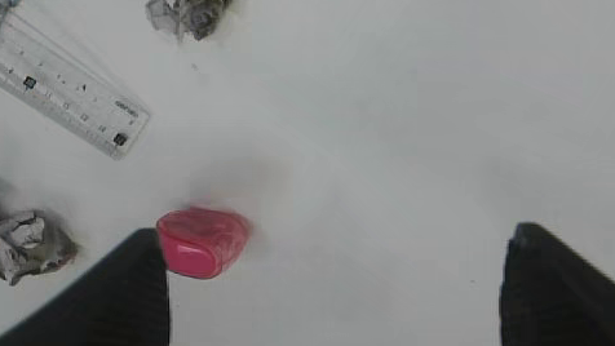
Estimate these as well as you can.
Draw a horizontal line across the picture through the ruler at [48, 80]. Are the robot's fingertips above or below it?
The robot's fingertips appear below the ruler at [48, 80] in the picture.

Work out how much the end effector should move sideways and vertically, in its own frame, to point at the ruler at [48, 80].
Go 133 millimeters to the left and 41 millimeters down.

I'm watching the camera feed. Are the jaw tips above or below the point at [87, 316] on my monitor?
The jaw tips appear above the point at [87, 316] in the image.

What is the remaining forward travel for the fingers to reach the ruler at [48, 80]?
I'd say 191 millimeters.

